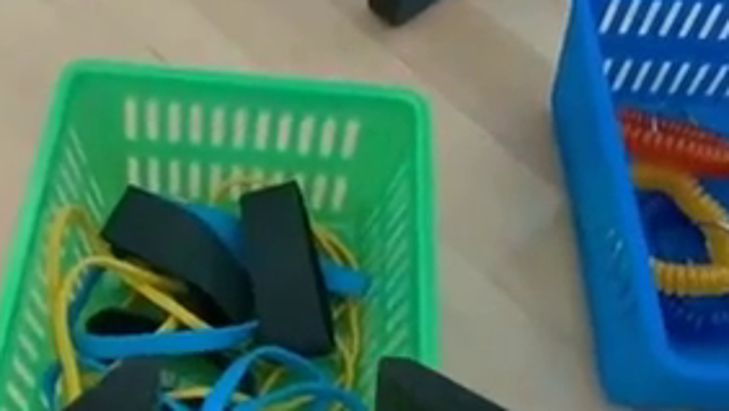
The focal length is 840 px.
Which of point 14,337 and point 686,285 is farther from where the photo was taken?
point 686,285

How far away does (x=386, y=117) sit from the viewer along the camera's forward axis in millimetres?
264

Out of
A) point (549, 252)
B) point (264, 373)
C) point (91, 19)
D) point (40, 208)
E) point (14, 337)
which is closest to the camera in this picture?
point (14, 337)

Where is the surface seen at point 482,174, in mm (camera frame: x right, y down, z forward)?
(41, -11, 322)

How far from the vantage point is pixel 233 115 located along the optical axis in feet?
0.864

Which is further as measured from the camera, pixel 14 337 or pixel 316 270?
pixel 316 270

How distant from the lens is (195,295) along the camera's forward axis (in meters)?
0.246

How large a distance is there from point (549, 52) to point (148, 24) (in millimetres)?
162

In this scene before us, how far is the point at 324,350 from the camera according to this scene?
246 mm

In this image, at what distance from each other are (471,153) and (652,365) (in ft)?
0.370

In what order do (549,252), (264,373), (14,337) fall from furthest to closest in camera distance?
(549,252) > (264,373) > (14,337)

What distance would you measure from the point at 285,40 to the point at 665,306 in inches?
6.71

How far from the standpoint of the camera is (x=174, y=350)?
0.233 metres

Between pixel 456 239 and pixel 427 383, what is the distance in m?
0.207

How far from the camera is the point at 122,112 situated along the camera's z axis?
10.19 inches

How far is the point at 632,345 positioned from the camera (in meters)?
0.250

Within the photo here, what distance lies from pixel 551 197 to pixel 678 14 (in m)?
0.076

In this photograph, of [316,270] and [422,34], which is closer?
[316,270]

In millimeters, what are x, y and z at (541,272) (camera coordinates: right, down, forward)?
(58, 23, 302)

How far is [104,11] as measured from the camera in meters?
0.339

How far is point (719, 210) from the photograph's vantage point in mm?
300

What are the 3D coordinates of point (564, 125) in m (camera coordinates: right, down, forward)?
(0.068, -0.028, 0.318)

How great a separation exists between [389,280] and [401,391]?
6.14 inches
